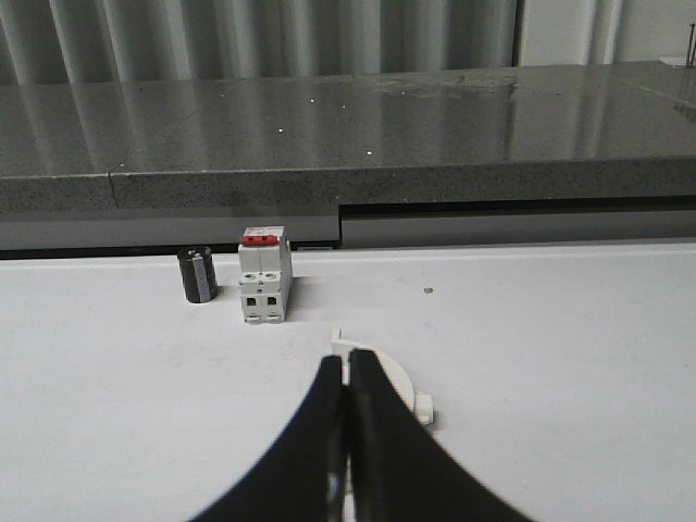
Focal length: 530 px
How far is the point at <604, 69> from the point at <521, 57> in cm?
approx. 15.3 centimeters

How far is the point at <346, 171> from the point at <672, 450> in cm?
approx. 34.4 centimeters

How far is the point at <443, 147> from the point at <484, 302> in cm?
approx. 18.5 centimeters

